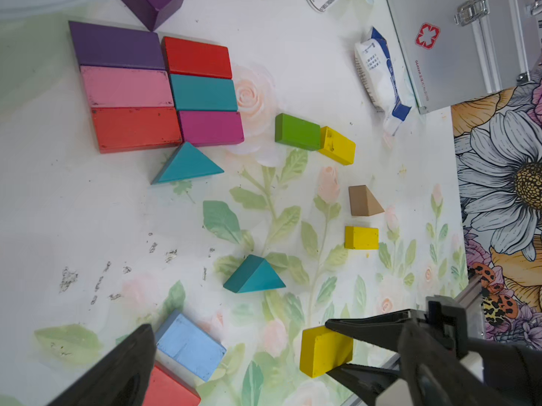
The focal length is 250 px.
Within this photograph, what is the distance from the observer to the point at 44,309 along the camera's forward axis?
181mm

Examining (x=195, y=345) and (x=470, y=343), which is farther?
(x=195, y=345)

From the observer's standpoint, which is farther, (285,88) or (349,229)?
(349,229)

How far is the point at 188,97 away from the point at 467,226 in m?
0.749

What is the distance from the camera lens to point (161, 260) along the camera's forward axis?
0.223 metres

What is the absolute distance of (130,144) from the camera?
201 millimetres

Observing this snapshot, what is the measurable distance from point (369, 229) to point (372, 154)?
118 mm

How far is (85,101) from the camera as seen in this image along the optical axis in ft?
0.647

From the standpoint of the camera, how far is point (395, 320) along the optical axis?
19.6 centimetres

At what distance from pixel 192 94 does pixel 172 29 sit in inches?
2.51

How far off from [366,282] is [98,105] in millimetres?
381

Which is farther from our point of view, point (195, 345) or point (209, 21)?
point (209, 21)

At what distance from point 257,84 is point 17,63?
7.70 inches

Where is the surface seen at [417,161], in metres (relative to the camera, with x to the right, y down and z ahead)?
(0.289, -0.077, 0.480)

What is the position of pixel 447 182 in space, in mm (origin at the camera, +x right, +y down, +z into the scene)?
(405, -45, 555)

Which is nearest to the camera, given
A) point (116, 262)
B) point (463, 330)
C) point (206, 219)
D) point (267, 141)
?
point (463, 330)

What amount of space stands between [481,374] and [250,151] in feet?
0.832

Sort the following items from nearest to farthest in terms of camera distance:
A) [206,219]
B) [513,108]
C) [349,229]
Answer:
1. [206,219]
2. [349,229]
3. [513,108]

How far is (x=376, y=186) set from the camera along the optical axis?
1.316 feet

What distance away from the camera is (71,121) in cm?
19.2

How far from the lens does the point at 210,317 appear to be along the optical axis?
0.245m

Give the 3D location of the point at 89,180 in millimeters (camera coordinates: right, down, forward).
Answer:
(-138, -16, 197)

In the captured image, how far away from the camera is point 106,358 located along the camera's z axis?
79 millimetres
